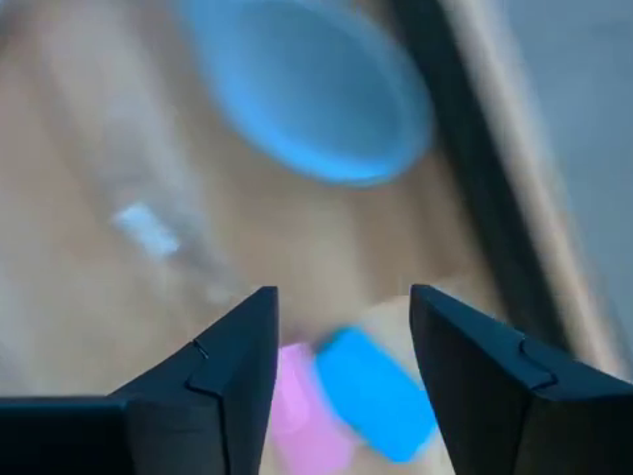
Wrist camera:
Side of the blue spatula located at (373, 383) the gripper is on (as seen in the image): left
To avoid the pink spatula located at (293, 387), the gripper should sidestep right.
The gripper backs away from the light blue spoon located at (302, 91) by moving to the right.
